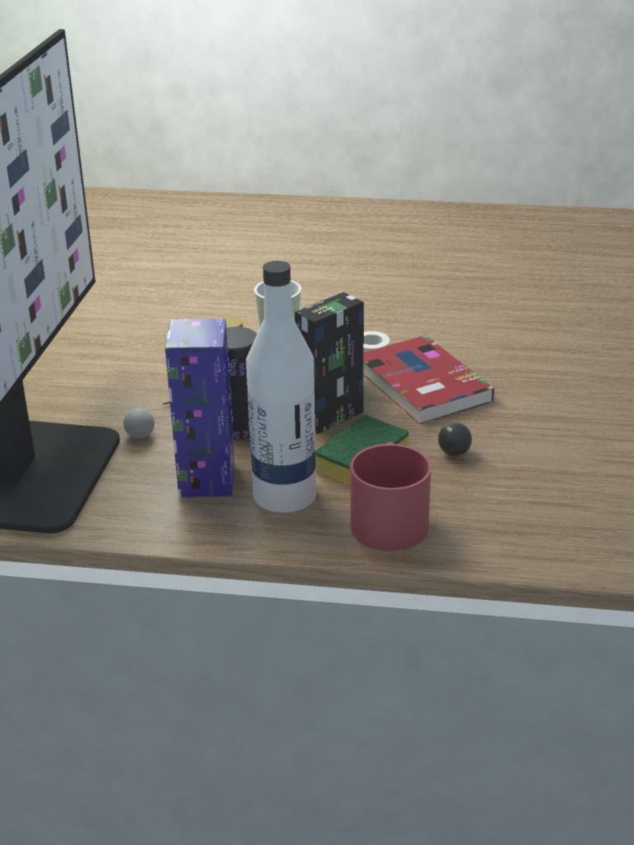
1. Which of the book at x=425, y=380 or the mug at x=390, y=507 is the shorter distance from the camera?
mug
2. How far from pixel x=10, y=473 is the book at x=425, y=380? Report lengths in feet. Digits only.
1.8
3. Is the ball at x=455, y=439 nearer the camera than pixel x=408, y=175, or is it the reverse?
ball at x=455, y=439
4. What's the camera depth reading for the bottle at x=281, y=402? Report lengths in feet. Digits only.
4.6
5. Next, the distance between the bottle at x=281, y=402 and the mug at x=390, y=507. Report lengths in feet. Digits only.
0.6
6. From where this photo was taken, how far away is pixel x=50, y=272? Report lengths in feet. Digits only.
5.1
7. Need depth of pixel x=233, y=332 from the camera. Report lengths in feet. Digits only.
5.2
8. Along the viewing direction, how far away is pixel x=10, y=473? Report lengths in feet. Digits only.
5.0
